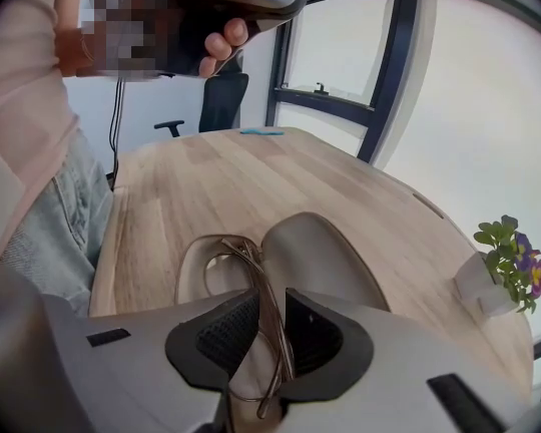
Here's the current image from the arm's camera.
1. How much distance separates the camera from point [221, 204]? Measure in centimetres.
23.0
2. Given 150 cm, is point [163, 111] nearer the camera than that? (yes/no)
Yes
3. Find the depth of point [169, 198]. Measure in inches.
9.0
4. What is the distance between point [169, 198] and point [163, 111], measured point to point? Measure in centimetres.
125.5
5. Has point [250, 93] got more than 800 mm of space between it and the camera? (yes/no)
Yes
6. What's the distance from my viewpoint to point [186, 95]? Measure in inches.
36.3
